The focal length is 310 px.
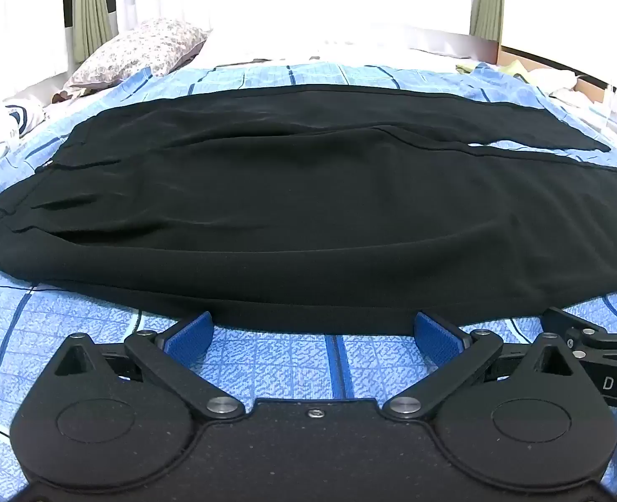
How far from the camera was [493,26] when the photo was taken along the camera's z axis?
1.132m

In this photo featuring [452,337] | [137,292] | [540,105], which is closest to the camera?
[452,337]

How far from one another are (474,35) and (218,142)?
71.25 inches

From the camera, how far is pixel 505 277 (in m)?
0.160

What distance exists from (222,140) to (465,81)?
2.162 feet

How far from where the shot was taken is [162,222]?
0.186 metres

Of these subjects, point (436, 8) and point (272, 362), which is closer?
point (272, 362)

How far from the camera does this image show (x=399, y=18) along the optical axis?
126.8cm

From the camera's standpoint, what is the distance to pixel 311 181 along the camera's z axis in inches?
9.14

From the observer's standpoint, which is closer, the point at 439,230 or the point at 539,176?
the point at 439,230

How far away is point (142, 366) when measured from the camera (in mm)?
75

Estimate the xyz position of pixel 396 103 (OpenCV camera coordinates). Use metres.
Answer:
(0.135, -0.227, 0.430)

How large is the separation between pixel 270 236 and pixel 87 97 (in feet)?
3.798

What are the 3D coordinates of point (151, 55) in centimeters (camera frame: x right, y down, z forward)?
(-56.1, -68.1, 83.7)

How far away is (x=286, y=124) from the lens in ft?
0.932

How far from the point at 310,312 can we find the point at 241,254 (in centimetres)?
4.6

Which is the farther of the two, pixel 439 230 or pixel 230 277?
pixel 439 230

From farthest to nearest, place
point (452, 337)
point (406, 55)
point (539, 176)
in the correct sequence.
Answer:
point (406, 55)
point (539, 176)
point (452, 337)

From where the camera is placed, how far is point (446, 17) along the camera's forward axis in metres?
1.229

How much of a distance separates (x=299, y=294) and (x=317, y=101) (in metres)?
0.363

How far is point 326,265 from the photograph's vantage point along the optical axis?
0.507 ft

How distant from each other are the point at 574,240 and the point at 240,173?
284 millimetres

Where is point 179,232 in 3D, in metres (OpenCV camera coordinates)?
(-0.081, -0.011, 0.185)
